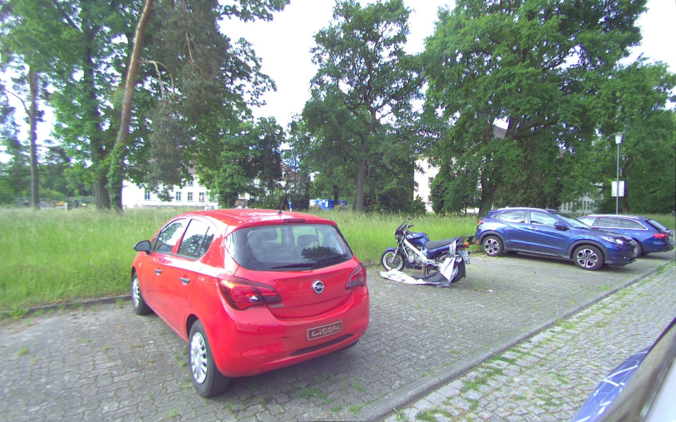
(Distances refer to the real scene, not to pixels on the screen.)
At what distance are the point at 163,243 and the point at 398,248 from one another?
5.10 meters

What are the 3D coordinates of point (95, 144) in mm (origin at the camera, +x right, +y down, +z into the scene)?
(-16012, -4065, 23500)

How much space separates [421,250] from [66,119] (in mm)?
25772

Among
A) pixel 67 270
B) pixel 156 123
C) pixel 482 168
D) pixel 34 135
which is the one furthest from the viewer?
pixel 34 135

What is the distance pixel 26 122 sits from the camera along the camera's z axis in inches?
1397

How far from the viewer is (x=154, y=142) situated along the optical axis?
18.2 metres

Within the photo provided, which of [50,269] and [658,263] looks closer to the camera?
[50,269]

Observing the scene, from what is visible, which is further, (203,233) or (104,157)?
(104,157)

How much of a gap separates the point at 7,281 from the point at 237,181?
43.1 meters

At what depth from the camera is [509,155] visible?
2699 cm

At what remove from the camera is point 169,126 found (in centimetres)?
1866

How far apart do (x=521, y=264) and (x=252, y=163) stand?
51.0 metres

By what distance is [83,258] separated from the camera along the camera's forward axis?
6.21 meters

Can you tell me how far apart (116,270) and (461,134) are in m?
34.1

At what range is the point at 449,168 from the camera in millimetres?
37779

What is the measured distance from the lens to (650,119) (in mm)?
49390

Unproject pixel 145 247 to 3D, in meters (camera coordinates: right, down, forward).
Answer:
(-2.31, 0.48, 4.31)

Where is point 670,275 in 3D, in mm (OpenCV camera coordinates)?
(8541, 1663, 8869)

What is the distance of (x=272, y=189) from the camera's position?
171ft

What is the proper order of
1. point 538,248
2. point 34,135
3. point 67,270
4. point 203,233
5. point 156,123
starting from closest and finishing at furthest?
point 203,233
point 67,270
point 538,248
point 156,123
point 34,135

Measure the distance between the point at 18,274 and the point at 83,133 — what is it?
21601 mm

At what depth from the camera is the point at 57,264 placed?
18.2 ft
